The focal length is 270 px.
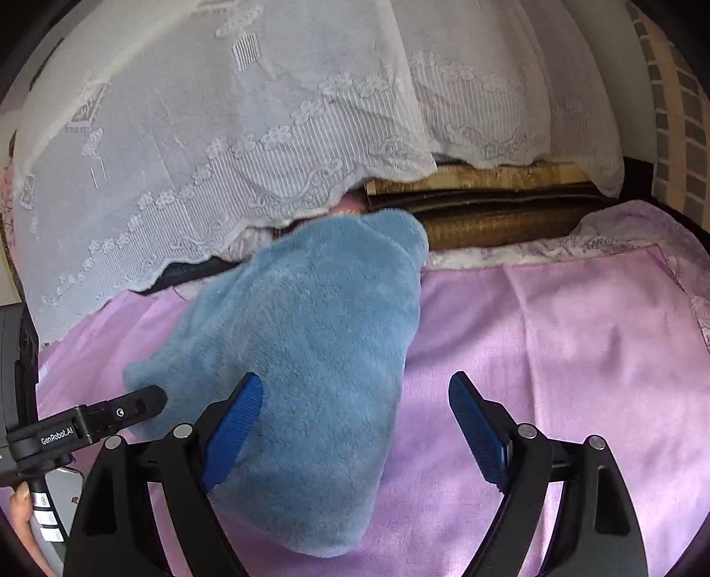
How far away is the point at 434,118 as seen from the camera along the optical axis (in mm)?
316

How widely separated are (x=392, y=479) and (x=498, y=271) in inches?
8.16

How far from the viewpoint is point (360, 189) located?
16.43 inches

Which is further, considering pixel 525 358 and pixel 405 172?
pixel 405 172

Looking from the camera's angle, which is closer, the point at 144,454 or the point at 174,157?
the point at 144,454

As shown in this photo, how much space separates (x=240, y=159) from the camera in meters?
0.379

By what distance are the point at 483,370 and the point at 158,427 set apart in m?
0.221

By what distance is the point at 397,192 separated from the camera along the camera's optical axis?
40.0 centimetres

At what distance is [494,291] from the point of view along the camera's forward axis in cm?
21.8

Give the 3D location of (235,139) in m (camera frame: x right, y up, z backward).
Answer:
(-0.200, 0.270, -0.363)

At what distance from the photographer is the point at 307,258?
7.33 inches

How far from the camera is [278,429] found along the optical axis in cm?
10.6

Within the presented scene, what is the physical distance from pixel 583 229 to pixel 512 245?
178mm

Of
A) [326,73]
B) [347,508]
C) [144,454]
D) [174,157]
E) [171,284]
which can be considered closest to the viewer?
[144,454]

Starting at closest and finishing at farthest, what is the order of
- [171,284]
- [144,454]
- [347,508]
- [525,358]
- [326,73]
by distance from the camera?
[144,454]
[347,508]
[525,358]
[326,73]
[171,284]

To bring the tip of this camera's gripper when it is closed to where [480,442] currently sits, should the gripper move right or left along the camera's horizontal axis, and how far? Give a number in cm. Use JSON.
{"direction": "right", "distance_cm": 4.1}

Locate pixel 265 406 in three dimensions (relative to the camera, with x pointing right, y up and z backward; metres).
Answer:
(-0.042, -0.048, -0.115)

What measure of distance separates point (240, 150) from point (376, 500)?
48.1 centimetres

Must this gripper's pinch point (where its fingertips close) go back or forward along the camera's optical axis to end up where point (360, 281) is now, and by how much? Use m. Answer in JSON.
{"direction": "forward", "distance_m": 0.039}

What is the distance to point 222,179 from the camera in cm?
40.4

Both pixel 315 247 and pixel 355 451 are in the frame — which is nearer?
pixel 355 451

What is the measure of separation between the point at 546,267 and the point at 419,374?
182 millimetres

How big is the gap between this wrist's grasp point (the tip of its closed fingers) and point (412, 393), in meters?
0.066

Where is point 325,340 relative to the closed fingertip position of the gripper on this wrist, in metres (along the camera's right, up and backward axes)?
(-0.016, 0.017, -0.005)

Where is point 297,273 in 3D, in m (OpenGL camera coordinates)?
(-0.039, 0.019, -0.176)

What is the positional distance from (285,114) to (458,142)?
26.2 cm

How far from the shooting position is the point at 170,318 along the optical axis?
34.0cm
